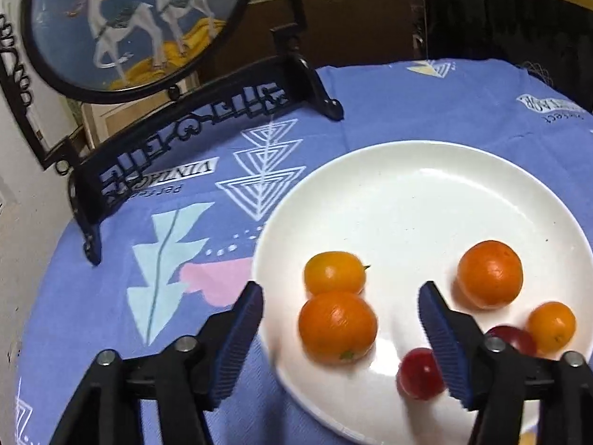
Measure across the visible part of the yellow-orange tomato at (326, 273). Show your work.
Real span ≈ 3.9 cm
Edge pixels: (303, 275), (365, 272)
Span in pixels = √((365 − 303)² + (275 − 272)²) = 62 px
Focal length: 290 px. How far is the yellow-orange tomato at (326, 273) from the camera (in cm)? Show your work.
Distance from the camera = focal length × real span ÷ span in pixels = 290 × 3.9 ÷ 62 = 18.2 cm
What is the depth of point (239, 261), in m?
0.238
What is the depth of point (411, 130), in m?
0.346
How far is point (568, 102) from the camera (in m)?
0.370
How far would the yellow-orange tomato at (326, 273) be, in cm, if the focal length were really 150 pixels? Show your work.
Distance from the camera = focal length × real span ÷ span in pixels = 150 × 3.9 ÷ 62 = 9.4 cm
